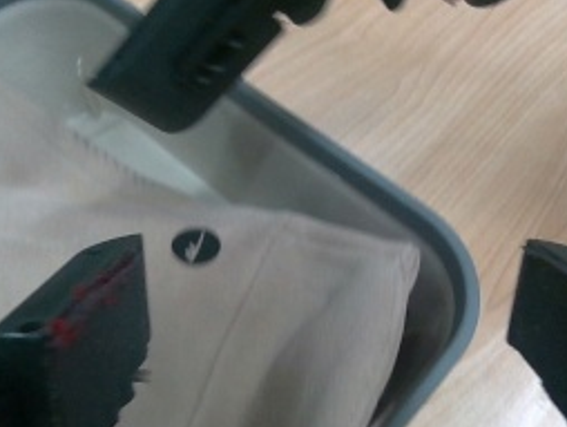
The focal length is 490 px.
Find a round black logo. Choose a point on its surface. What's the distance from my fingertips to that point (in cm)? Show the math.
Where the fingertips would meet: pixel (327, 283), depth ≈ 11.4 cm
Round black logo: pixel (195, 244), depth ≈ 16.0 cm
Ahead = object depth - fingertip depth = 16.0 - 11.4 = 4.6 cm
Right of the fingertips ≈ -4.0 cm
Down from the fingertips ≈ -0.9 cm
Distance = √(ahead² + right² + down²) = √(4.6² + (-4.0)² + (-0.9)²) = 6.2 cm
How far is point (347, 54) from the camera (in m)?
0.339
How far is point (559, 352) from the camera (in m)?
0.085
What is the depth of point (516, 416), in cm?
22.1
